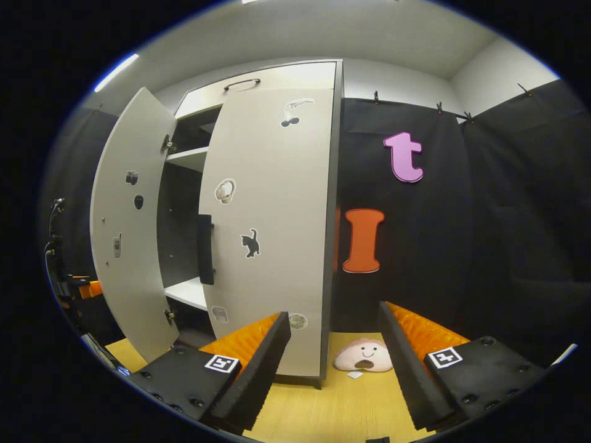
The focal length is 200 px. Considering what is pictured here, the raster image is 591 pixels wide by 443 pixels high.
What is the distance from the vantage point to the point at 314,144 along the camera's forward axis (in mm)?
366

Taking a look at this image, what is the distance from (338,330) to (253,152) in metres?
0.940

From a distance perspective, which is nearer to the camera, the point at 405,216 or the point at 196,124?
the point at 196,124

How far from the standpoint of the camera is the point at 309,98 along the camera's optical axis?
1.217ft

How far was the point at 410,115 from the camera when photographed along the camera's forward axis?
2.589 feet

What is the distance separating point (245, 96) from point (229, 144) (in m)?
0.171

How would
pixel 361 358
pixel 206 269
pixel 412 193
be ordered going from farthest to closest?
pixel 412 193 → pixel 361 358 → pixel 206 269

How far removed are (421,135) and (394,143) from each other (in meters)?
0.184

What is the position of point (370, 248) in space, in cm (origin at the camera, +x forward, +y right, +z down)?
(80.9, 32.9, 13.4)

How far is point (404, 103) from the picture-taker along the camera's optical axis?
804 millimetres

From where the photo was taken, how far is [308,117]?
1.213 ft

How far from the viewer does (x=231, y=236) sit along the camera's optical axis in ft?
1.277

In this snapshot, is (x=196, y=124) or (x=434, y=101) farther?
(x=434, y=101)

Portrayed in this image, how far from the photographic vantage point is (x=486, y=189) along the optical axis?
0.590 m

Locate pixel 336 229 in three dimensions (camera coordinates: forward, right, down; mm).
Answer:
(389, 82, 18)

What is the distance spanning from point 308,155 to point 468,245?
91.0 cm

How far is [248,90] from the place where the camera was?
412 mm

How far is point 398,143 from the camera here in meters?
0.802

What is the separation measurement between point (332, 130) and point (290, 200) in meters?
0.189

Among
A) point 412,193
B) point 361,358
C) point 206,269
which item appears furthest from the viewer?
point 412,193

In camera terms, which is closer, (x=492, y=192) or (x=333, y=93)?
(x=333, y=93)

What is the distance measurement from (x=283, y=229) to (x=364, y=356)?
0.574 m

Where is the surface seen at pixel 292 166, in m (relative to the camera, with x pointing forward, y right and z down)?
(0.372, -0.009, -0.122)
